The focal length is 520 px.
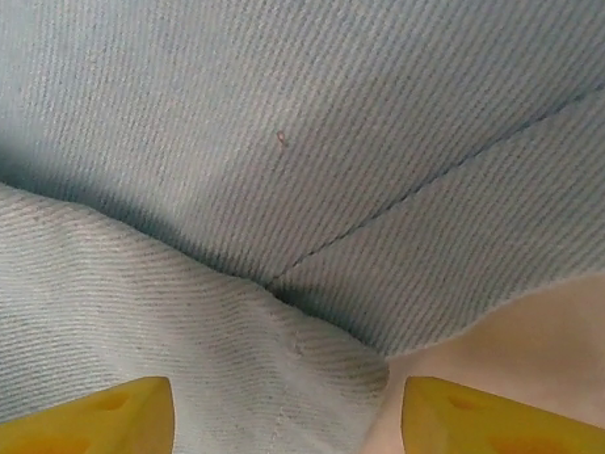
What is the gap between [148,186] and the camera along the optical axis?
0.105 m

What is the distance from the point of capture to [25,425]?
71 mm

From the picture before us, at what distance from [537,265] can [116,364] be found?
0.098 meters

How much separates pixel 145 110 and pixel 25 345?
0.075m

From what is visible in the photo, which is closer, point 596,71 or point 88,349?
point 596,71

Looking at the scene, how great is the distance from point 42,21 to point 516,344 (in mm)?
108

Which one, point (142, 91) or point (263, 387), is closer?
point (142, 91)

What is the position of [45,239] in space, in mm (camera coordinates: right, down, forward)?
(-57, 3, 112)

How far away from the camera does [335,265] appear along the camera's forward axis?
0.099 meters

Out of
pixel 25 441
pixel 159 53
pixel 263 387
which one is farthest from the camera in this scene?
pixel 263 387

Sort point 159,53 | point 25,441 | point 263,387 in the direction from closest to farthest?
point 25,441 < point 159,53 < point 263,387

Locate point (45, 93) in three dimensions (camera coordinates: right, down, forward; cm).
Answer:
(-5.2, -2.7, 10.2)

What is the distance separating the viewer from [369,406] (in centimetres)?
10.9

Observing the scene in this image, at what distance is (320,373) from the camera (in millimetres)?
107

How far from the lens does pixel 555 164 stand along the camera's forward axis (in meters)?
0.080

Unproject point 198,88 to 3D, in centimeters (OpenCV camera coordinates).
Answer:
(-1.9, -2.5, 9.2)

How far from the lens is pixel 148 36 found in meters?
0.091

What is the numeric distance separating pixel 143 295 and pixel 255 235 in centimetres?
3.0

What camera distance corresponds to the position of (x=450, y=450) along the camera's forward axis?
7.1 centimetres

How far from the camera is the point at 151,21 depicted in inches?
3.51

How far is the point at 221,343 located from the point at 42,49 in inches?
2.78

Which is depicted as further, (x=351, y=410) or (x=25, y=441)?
(x=351, y=410)
